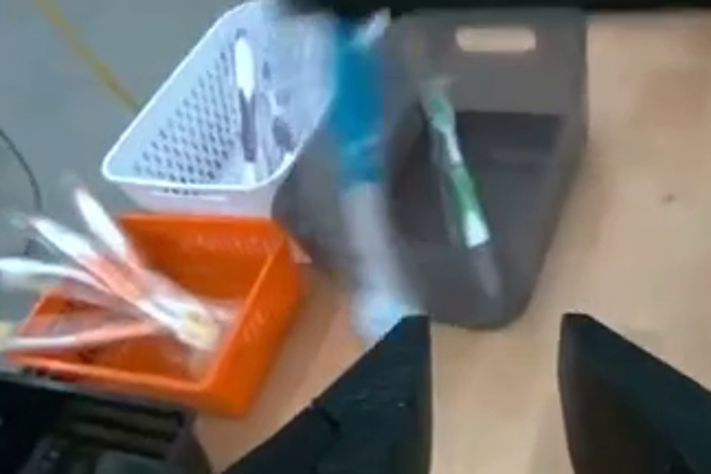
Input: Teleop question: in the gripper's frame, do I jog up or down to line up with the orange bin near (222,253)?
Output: down
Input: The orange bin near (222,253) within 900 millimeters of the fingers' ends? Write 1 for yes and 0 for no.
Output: 1
